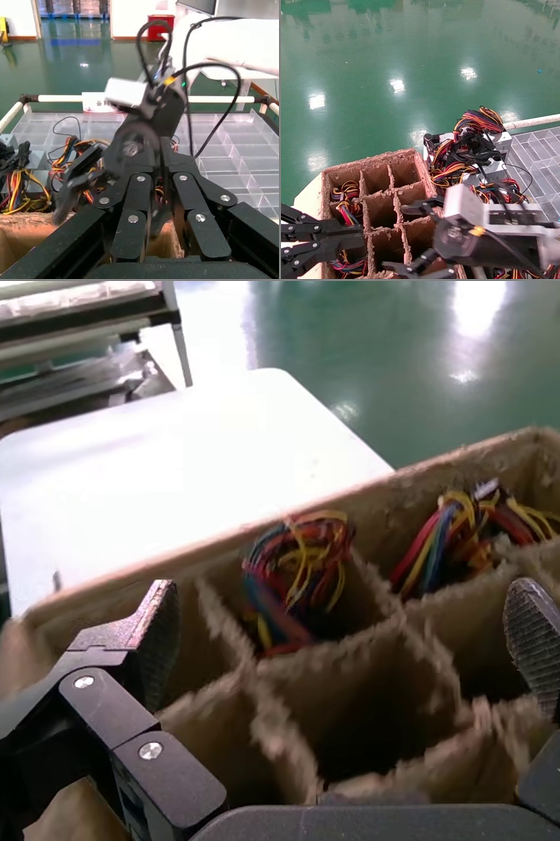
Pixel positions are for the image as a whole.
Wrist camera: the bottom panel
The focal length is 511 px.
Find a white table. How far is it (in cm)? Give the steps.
Location: (160, 456)
Endpoints: (3, 529), (328, 410)
Apparent size = sqrt((328 - 3)^2 + (529 - 410)^2) = 346 px
Physical size: about 58.5 cm
Distance = focal length * physical size / apparent size = 511 * 58.5 / 346 = 86.4 cm
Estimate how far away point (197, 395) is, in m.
1.02
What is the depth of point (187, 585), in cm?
31.3
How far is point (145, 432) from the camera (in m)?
0.93
